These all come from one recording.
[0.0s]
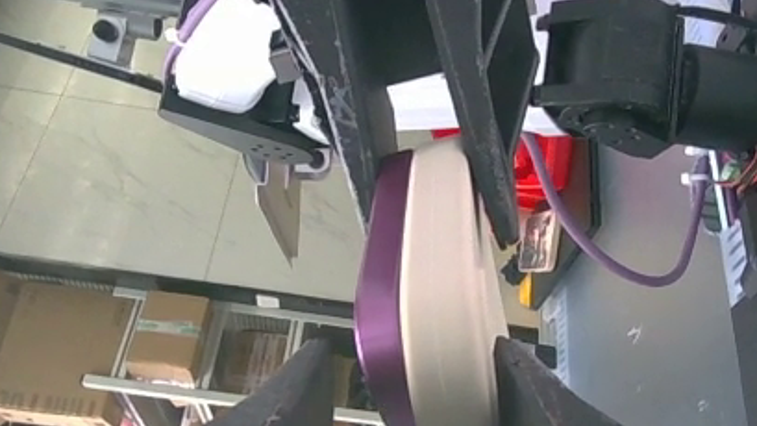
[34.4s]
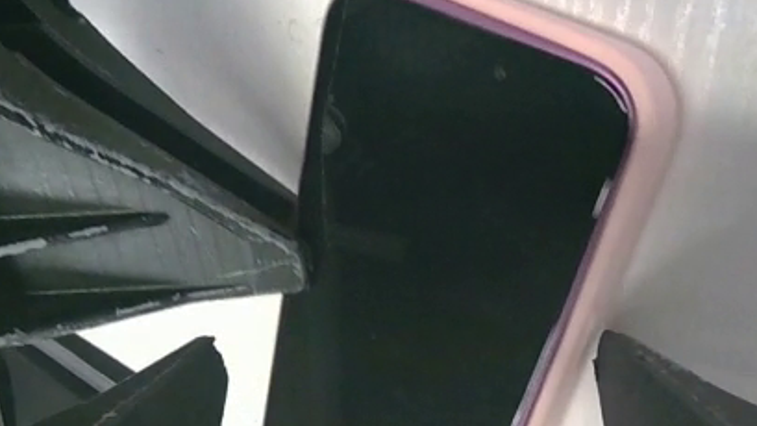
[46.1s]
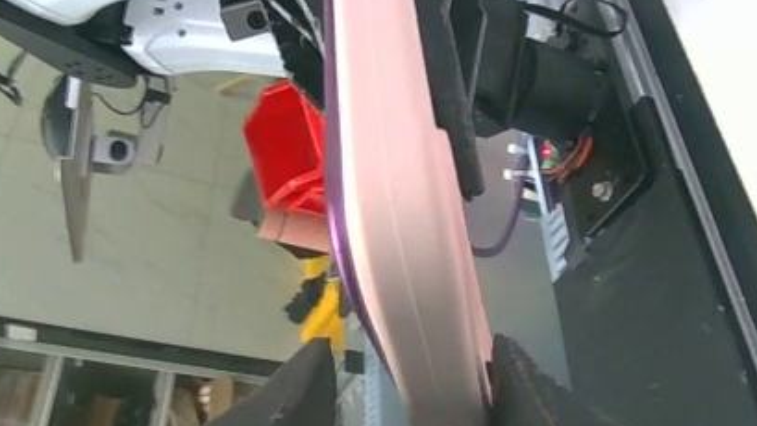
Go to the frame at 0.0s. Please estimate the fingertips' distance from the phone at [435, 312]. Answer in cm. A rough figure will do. 3 centimetres.
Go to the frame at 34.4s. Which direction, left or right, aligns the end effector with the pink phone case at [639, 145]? Right.
